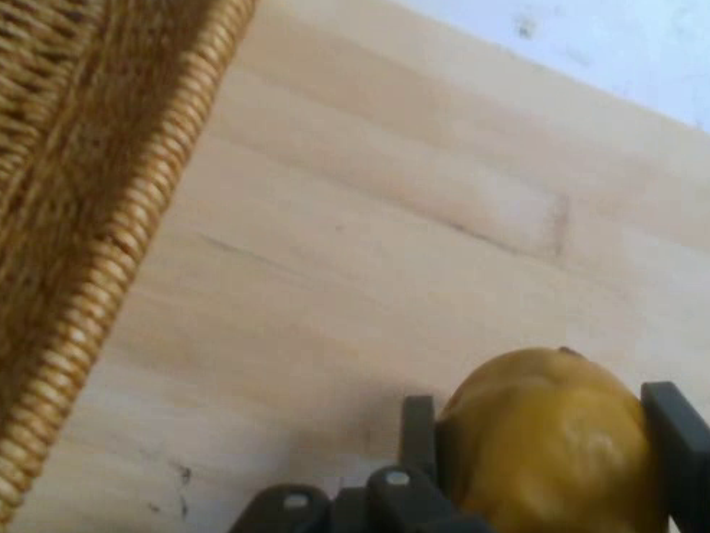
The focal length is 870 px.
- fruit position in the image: [556, 451]
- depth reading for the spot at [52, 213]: 22.7 centimeters.
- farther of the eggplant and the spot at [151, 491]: No eggplant in view.
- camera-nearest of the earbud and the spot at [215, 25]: No earbud in view.
